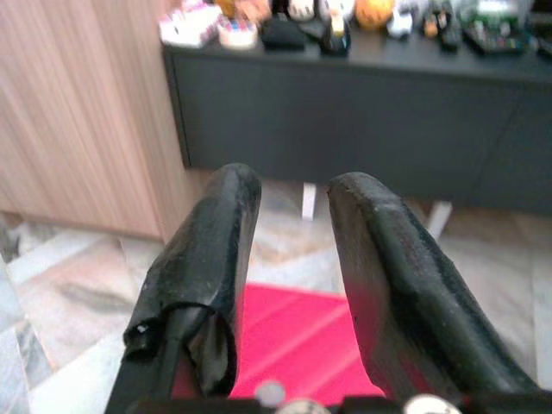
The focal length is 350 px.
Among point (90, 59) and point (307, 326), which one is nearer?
point (307, 326)

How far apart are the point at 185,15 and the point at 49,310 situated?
80.4cm

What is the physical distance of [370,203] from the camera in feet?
0.235

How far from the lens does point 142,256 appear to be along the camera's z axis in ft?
3.396

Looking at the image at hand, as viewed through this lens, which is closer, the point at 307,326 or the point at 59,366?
the point at 307,326

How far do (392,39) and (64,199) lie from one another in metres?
0.966

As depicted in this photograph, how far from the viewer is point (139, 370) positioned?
6.3 centimetres

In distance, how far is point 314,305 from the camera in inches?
16.36

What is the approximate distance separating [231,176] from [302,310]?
0.356m

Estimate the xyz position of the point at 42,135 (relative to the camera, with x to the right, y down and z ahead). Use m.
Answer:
(-0.555, -0.163, 0.817)

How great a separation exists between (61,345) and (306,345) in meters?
0.740

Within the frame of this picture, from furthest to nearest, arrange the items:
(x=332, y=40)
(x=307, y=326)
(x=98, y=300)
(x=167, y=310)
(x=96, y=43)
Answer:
(x=98, y=300)
(x=332, y=40)
(x=96, y=43)
(x=307, y=326)
(x=167, y=310)

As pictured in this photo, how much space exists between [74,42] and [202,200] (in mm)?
732

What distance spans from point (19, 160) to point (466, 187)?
3.757 ft

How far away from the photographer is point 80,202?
3.117ft

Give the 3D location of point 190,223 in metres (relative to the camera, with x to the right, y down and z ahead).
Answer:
(-0.017, 0.004, 0.069)

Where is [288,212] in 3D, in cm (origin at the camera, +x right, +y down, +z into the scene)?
(3.9, 2.7, 119.9)

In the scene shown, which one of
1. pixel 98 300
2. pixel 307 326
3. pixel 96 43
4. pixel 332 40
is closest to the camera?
pixel 307 326

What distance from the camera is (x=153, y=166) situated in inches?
33.28

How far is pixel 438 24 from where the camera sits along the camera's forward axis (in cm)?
89.2

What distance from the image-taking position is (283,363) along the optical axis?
0.364m

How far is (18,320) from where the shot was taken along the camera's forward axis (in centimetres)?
87.9

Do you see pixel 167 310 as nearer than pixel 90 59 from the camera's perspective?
Yes
